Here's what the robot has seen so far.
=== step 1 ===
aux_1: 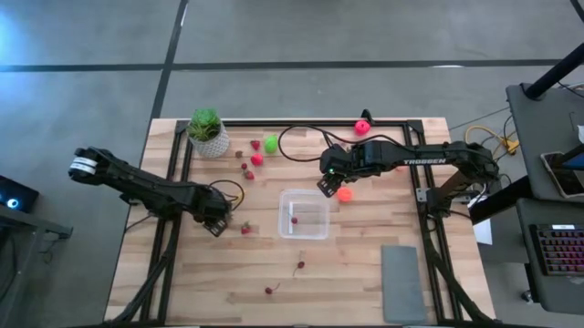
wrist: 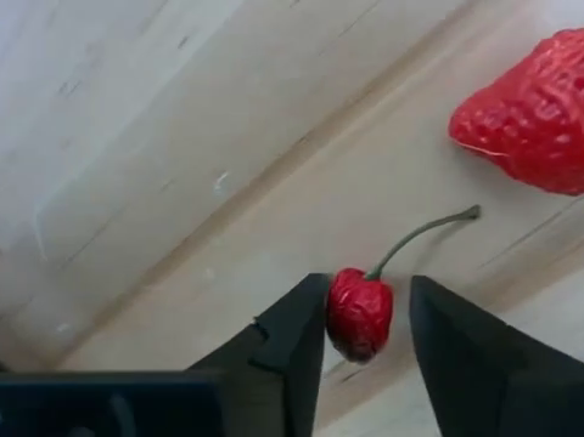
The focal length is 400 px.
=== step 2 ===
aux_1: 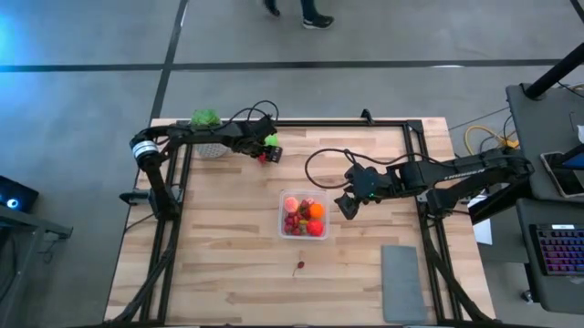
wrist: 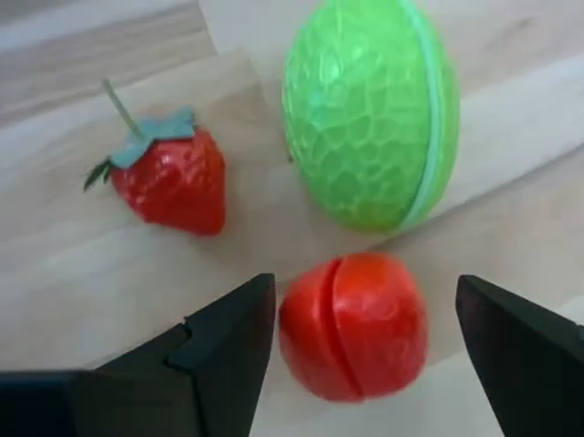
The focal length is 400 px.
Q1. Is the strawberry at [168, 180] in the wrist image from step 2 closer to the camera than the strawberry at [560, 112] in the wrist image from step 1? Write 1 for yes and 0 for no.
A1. 0

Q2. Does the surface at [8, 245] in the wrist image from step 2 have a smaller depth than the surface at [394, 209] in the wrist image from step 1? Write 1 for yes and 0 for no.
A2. 0

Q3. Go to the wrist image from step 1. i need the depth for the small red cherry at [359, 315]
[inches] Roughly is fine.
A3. roughly 3 inches

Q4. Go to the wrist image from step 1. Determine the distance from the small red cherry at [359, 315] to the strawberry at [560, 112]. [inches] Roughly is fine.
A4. roughly 2 inches

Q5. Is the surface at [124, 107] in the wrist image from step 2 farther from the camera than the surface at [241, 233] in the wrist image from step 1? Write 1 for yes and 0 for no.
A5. 1

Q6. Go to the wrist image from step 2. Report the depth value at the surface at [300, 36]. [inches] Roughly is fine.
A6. roughly 4 inches

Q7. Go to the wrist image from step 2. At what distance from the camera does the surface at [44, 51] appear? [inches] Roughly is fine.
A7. roughly 5 inches

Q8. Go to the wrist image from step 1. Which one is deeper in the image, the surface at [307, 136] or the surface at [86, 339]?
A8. the surface at [86, 339]

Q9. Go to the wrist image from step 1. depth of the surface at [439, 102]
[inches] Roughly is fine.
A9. roughly 3 inches

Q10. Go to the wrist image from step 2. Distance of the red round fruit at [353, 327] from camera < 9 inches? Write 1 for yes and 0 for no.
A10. 1

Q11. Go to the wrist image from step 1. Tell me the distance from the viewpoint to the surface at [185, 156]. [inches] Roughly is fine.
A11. roughly 4 inches

